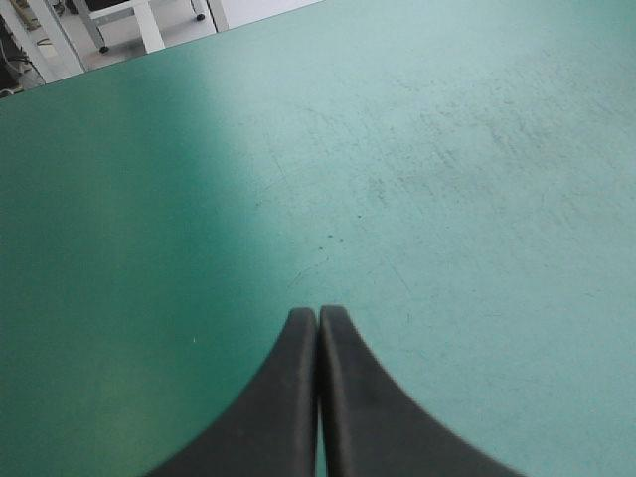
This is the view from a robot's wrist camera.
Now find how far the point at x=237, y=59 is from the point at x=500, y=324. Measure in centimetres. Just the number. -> 46.7
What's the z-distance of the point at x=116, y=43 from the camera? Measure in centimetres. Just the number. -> 239.4
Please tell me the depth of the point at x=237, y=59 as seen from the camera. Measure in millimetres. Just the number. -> 627
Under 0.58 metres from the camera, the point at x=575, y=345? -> Yes.
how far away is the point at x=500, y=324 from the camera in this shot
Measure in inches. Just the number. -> 12.2
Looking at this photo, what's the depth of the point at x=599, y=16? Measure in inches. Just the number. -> 21.2
